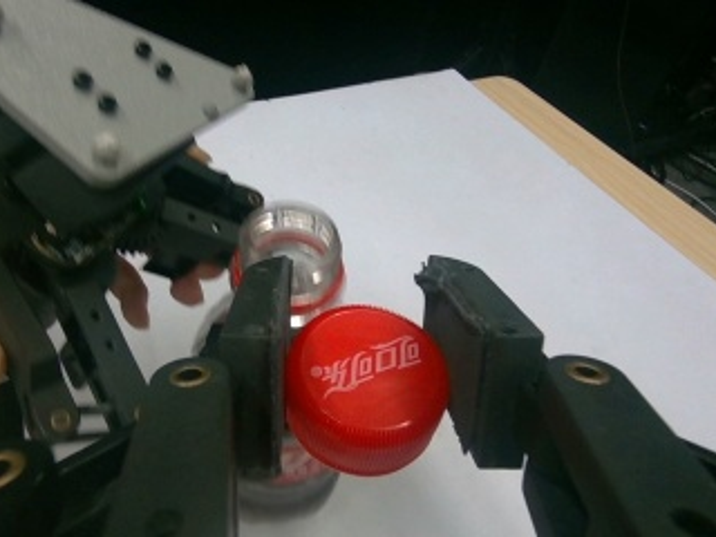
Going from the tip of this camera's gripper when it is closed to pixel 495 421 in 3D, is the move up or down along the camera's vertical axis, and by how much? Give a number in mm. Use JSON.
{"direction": "down", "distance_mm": 18}

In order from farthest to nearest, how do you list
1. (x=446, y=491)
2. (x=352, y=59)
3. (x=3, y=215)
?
(x=352, y=59), (x=446, y=491), (x=3, y=215)

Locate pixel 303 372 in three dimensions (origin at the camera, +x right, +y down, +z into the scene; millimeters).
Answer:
(-9, 17, 81)

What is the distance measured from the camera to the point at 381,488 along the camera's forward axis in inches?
10.36

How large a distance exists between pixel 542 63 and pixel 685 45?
0.347 metres

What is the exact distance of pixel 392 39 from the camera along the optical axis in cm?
131.4

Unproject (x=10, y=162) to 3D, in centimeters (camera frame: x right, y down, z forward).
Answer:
(-9.3, -2.9, 12.2)

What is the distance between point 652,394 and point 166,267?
307mm

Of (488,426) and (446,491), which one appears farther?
(446,491)

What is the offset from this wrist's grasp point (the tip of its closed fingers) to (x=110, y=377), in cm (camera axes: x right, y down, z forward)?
(-7.0, 2.5, 2.1)

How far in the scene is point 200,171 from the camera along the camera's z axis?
183mm

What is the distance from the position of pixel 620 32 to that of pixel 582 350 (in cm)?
132.3

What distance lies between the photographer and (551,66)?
4.889 ft

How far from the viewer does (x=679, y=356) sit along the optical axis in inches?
13.77

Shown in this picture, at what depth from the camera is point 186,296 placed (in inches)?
7.92

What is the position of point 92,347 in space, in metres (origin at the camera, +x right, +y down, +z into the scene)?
(-0.076, 0.023, 0.134)

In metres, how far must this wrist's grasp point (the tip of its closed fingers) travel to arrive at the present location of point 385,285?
0.247

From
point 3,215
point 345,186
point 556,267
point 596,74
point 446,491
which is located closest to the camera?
point 3,215

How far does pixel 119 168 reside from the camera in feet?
0.351

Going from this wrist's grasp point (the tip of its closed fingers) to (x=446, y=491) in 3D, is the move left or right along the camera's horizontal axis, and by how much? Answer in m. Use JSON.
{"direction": "right", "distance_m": 0.049}

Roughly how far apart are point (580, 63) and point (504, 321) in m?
1.608

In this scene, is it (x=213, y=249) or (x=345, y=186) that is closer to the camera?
(x=213, y=249)

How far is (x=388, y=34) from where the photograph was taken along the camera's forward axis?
1292mm

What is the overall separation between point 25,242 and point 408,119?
1.427 feet

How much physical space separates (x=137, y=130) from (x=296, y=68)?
3.459 feet

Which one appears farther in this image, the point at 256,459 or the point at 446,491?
the point at 446,491

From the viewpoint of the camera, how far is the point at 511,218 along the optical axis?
0.427 metres
